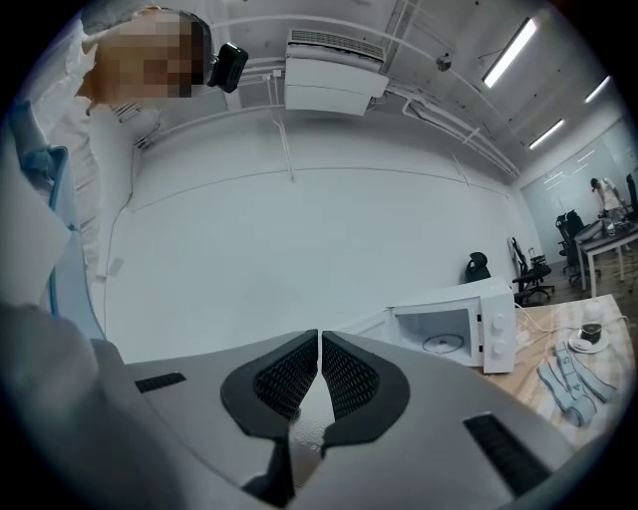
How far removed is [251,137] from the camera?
1.159m

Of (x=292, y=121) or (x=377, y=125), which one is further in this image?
(x=377, y=125)

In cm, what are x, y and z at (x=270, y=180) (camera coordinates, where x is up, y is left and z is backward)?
(58.5, 38.2, -107.6)

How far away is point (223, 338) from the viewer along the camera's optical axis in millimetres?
796

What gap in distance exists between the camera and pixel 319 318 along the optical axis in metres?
0.918

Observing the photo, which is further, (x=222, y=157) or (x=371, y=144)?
(x=371, y=144)

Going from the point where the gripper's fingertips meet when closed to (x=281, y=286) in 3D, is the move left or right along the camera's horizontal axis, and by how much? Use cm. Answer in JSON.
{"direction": "left", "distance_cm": 23.2}

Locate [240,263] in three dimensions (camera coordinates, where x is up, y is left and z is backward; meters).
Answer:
(-0.050, 0.509, -0.911)

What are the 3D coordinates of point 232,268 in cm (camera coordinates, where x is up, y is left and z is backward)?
(-8.2, 56.0, -89.5)

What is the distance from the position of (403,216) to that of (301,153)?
3.464 feet

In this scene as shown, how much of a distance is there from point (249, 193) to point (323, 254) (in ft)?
2.344

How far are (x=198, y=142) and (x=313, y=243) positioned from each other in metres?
1.580

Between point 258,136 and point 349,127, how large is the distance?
3.339ft

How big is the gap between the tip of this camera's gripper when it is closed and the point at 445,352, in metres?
0.623

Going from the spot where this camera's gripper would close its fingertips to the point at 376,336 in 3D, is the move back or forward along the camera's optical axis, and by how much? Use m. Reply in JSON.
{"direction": "forward", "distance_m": 0.386}

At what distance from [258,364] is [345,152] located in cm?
163.0

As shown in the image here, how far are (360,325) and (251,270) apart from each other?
28.94 inches

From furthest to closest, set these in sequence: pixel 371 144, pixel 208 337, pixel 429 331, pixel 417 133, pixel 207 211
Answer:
pixel 417 133, pixel 371 144, pixel 207 211, pixel 208 337, pixel 429 331

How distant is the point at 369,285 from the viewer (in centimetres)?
101.4

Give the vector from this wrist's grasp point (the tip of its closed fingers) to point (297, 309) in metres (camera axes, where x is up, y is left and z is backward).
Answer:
(-0.282, 0.131, -0.802)

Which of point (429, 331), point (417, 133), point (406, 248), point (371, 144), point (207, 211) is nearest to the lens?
point (429, 331)

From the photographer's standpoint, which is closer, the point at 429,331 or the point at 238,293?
the point at 429,331

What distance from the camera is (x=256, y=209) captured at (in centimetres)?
100.6

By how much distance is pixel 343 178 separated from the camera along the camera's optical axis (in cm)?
118.9

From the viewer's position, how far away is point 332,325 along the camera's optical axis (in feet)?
3.025

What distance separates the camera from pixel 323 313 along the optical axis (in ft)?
3.045

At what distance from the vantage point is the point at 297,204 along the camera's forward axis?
3.488 feet
